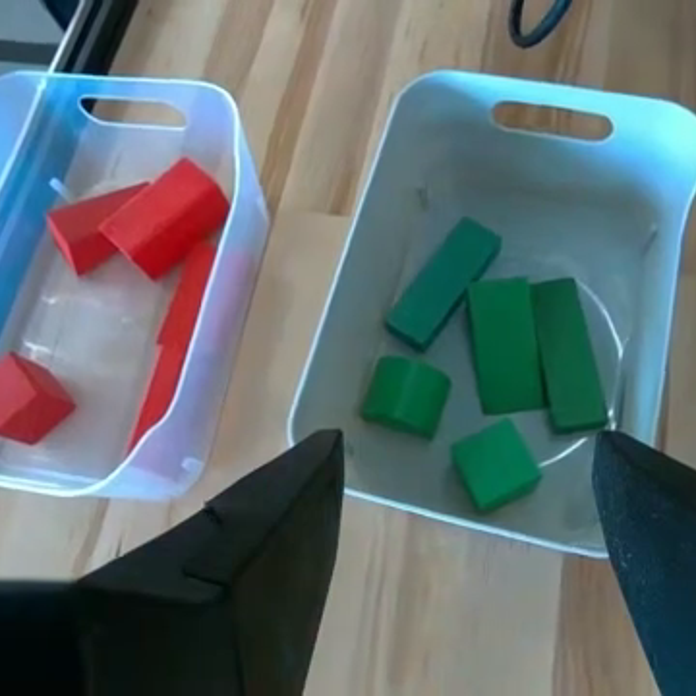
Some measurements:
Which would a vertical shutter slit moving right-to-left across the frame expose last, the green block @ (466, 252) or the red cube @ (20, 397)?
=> The red cube
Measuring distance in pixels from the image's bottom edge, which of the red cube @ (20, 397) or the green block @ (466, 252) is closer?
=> The red cube
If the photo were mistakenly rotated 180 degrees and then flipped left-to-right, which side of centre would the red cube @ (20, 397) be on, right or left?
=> Left
